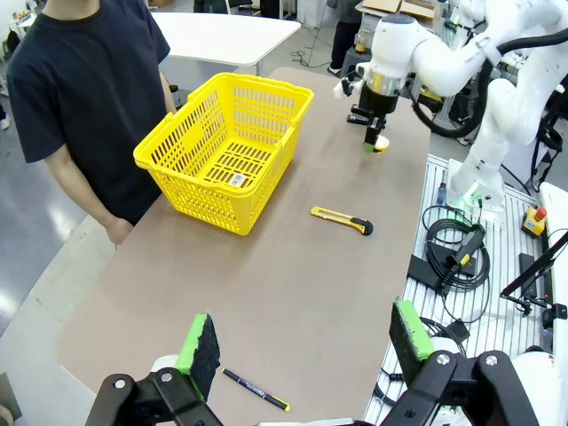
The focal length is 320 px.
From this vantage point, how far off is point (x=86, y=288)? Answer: around 151.3 cm
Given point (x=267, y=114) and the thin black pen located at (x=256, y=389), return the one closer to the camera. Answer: the thin black pen located at (x=256, y=389)
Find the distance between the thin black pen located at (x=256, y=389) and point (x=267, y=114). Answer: around 61.2 cm
